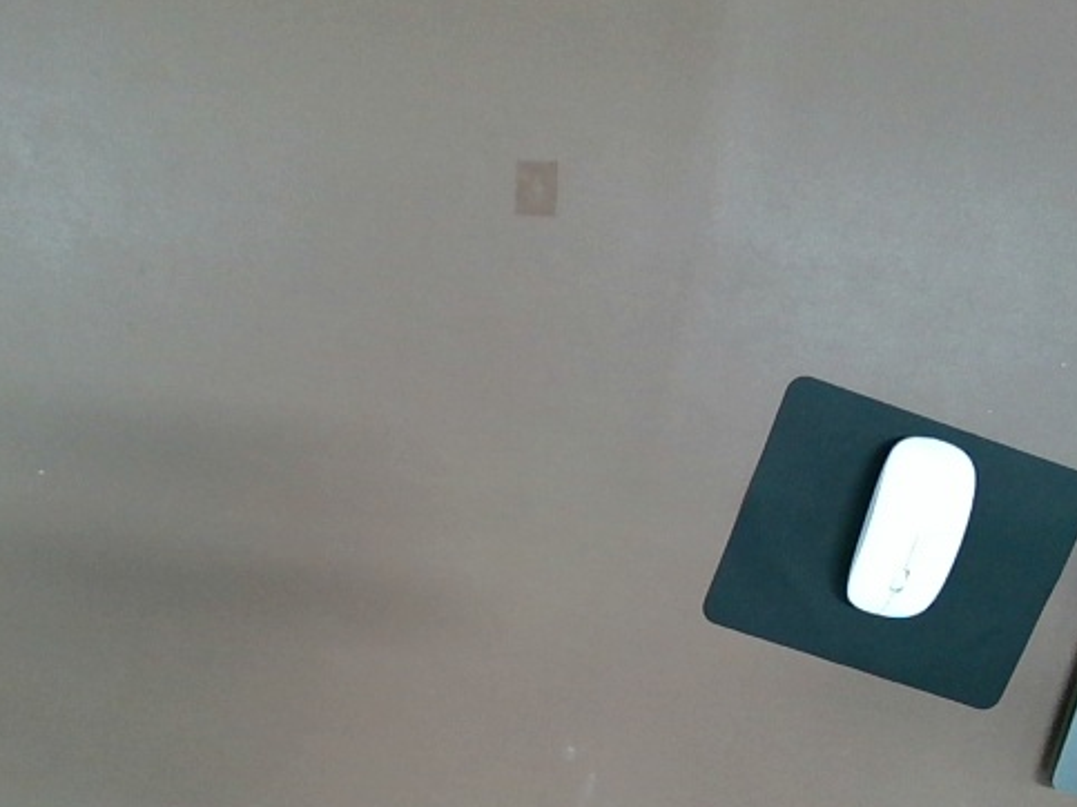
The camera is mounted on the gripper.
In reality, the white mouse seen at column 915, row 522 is 6 centimeters wide.
